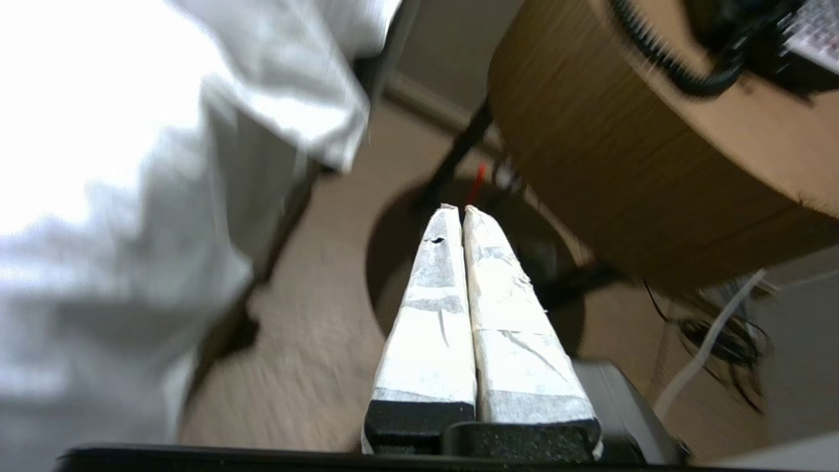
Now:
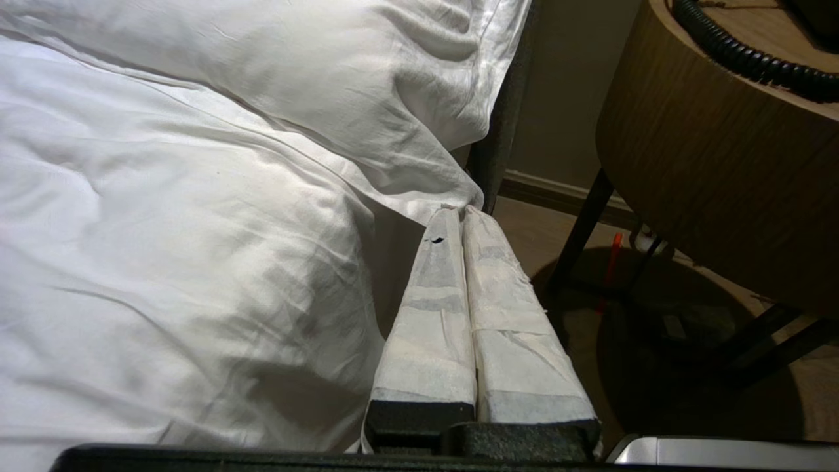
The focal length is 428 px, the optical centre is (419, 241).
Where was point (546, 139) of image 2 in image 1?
[436, 55]
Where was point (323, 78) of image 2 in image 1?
out of view
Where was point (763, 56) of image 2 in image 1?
[654, 40]
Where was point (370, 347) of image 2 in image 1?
[218, 266]
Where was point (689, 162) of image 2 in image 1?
[567, 124]
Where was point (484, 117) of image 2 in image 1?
[381, 26]
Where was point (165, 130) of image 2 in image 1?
out of view
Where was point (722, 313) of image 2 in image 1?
[550, 249]
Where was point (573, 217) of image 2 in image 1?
[447, 142]
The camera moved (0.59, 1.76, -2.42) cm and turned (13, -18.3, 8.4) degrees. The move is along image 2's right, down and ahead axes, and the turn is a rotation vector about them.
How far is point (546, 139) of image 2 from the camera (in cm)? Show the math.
Match in image 1: (436, 55)
Lens distortion: small
Corrected for the turn = (436, 55) rotated by (-13, 18.3, -8.4) degrees = (552, 145)
Shift in x = 552 - 546 = 6 px, too small to triangulate
Depth by eye: about 98.8 cm
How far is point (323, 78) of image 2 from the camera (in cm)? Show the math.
Match in image 1: out of view, so can't triangulate
Depth by eye: about 27.1 cm
